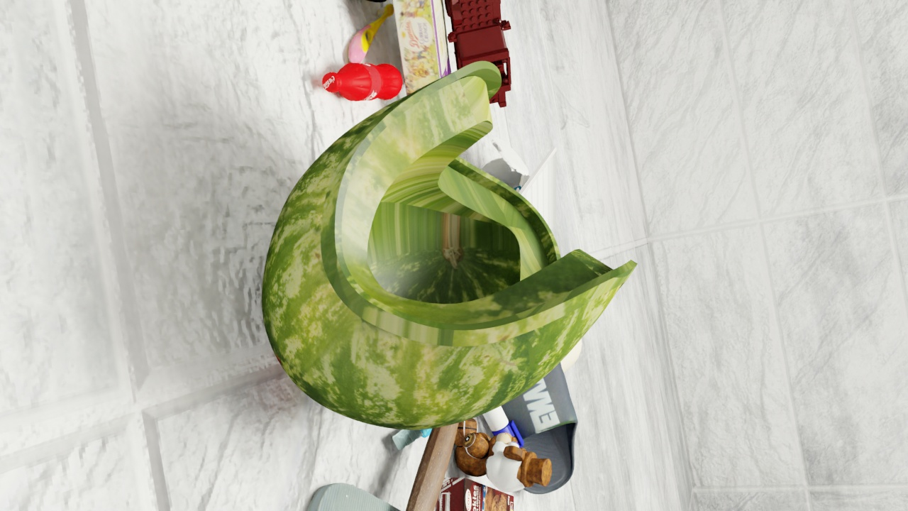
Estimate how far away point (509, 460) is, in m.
0.674
